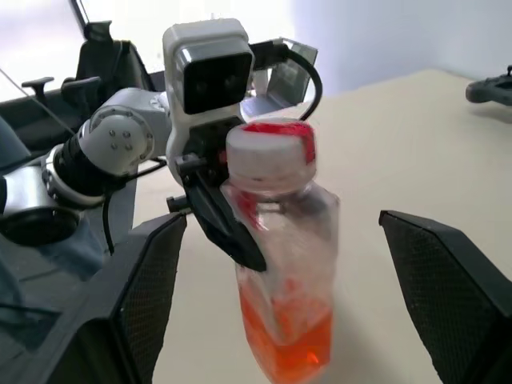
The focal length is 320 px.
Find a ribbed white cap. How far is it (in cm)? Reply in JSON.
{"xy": [269, 152], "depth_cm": 12.7}
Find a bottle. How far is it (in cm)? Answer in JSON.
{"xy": [289, 214], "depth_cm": 14.0}
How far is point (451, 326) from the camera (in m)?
0.07
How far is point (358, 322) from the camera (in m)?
0.28
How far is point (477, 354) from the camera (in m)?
0.06
